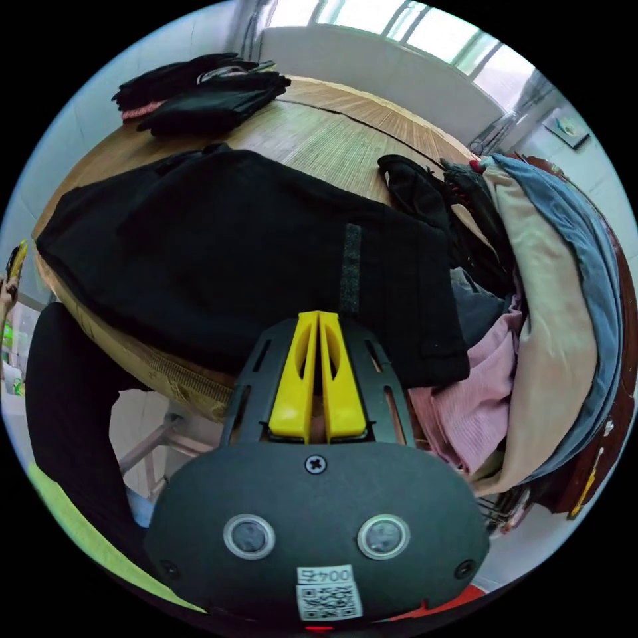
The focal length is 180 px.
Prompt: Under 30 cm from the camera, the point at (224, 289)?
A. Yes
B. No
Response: A

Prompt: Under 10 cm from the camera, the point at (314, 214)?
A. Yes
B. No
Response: B

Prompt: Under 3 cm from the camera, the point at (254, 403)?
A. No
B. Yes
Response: A

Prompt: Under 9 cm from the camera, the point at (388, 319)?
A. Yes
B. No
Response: B

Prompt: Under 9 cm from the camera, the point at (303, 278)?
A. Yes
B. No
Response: B

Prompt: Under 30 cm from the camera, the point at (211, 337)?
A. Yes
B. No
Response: A

